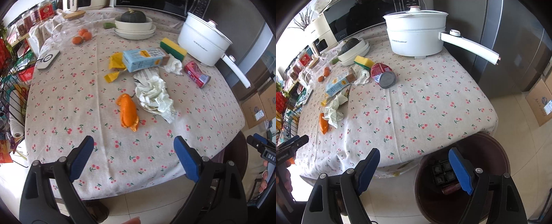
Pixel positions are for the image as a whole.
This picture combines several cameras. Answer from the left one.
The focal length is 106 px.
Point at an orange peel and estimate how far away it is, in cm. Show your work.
Pixel: (128, 112)
Edge pixels: (124, 93), (131, 130)
Span in the image = √((131 - 124)² + (130 - 93)²) = 38 px
Real span ≈ 7.2 cm
Depth = focal length · real span / span in the image = 106 · 7.2 / 38 = 20.1 cm
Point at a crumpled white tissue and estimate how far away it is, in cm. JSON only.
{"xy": [153, 96], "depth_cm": 20.1}
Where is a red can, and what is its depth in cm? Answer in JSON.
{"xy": [196, 73], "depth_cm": 25.4}
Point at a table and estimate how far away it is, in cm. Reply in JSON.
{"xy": [57, 120], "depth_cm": 18.6}
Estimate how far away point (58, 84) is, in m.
0.23
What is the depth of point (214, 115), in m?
0.24
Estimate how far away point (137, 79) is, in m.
0.25
